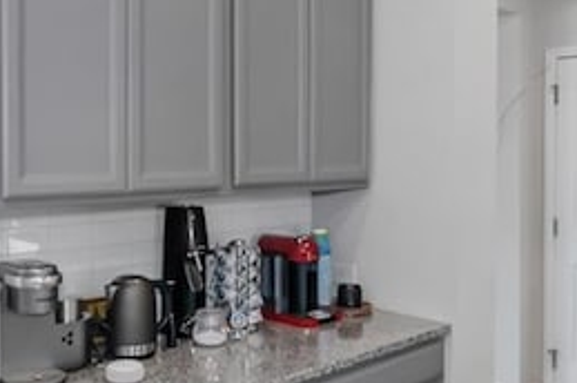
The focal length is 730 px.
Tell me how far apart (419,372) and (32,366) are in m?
1.30

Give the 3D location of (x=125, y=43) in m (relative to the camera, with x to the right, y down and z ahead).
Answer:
(-0.46, -0.41, 2.00)

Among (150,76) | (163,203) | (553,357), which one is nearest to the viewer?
(150,76)

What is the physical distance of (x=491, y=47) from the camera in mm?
2700

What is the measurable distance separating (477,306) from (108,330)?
134cm

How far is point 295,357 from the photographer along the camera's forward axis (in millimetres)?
2210

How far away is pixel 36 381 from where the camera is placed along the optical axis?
1824 millimetres

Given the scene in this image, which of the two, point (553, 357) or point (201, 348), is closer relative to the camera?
point (201, 348)

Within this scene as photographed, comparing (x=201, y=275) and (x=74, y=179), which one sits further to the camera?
(x=201, y=275)

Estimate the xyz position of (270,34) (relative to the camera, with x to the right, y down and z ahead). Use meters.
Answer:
(-0.07, -0.52, 2.44)

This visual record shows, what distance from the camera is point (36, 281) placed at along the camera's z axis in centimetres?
183

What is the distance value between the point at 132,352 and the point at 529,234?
10.3 feet

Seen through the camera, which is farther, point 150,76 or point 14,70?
point 150,76

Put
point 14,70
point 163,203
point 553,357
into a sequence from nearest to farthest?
point 14,70 < point 163,203 < point 553,357

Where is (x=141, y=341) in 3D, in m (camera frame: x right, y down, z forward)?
(-0.44, 0.44, 2.13)

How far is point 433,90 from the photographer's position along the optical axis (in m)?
2.69

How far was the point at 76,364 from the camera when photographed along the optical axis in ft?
6.65

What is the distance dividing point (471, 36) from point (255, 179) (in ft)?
3.05

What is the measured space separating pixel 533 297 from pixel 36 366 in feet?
11.3

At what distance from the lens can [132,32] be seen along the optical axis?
2.02m

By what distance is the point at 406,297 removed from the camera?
9.17 ft

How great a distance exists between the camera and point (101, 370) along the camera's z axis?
6.70ft

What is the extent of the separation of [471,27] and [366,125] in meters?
0.51
